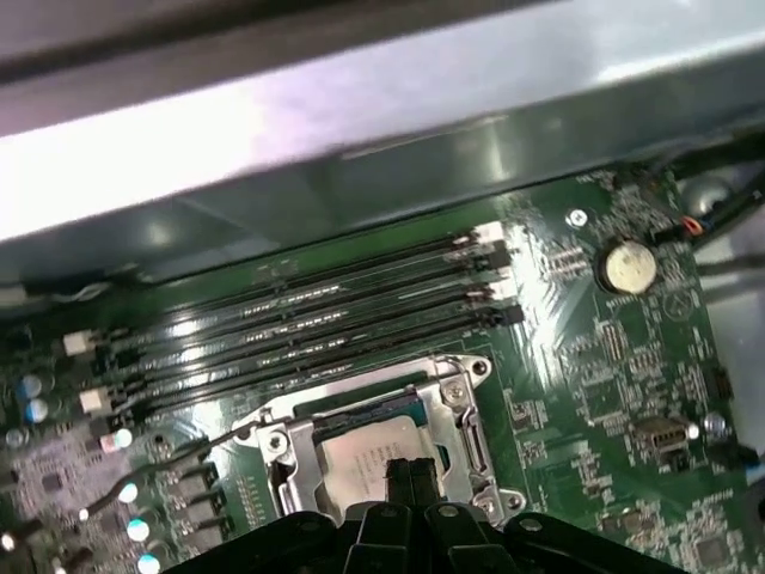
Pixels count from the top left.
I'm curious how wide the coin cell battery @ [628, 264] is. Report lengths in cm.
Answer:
2.4 centimetres
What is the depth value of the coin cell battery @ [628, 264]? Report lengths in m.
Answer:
0.182 metres
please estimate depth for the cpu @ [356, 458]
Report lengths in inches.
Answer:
6.9 inches
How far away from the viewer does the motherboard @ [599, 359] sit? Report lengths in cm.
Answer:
18.9 centimetres
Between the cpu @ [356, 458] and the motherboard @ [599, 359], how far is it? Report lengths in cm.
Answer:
10.4 centimetres
